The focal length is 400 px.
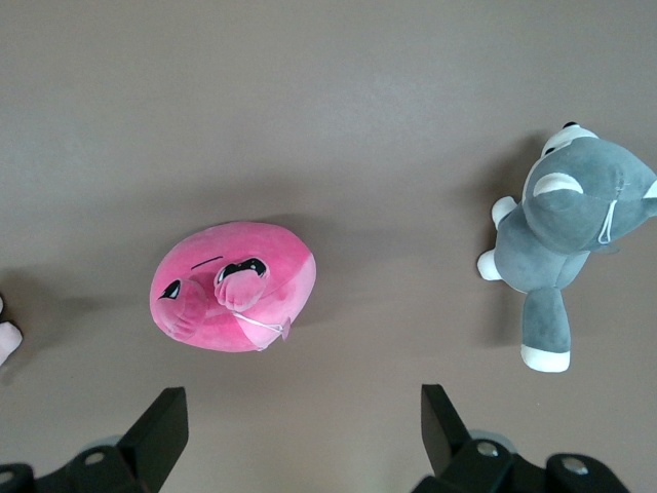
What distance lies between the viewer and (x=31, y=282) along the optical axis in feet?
1.738

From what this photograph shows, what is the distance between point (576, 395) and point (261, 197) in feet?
1.795

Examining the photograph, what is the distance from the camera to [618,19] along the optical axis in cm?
46.4

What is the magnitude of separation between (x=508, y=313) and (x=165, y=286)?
1.469ft

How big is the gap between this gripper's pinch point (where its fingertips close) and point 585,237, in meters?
0.352

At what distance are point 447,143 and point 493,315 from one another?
248 millimetres

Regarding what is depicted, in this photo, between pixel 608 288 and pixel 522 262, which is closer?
pixel 522 262

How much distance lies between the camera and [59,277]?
1.736ft

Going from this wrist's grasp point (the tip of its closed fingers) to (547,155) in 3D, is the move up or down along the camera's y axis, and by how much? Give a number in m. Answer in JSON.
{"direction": "up", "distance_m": 0.154}

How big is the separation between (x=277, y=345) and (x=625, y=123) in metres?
0.537

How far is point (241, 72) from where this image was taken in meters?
0.471

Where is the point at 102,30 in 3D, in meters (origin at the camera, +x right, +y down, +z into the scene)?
(-0.266, -0.253, 0.456)

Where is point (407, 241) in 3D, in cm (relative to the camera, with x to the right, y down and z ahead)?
(10.1, -0.8, 52.7)

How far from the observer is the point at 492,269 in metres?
0.514

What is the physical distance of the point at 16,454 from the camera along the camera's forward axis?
596 millimetres

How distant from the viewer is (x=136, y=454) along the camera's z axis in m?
0.113

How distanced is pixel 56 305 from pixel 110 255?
109 millimetres

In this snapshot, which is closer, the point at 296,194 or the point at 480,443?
the point at 480,443

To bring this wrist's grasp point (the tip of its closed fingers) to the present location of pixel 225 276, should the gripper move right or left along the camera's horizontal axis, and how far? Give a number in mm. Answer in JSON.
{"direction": "left", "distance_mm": 81}

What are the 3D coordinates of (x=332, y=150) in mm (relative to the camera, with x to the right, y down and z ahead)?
(1, -122, 496)

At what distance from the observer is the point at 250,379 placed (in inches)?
22.58

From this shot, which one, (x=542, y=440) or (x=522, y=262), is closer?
(x=522, y=262)

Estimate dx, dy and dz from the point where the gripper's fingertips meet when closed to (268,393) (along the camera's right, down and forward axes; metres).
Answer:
(-0.081, 0.154, 0.416)

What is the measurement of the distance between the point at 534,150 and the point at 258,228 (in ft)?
1.174

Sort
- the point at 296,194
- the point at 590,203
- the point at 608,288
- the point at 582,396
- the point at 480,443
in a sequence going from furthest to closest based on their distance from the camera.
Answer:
the point at 582,396 → the point at 608,288 → the point at 296,194 → the point at 590,203 → the point at 480,443

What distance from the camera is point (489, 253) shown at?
1.699 ft

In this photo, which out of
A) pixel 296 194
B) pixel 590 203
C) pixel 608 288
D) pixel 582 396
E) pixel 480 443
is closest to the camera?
pixel 480 443
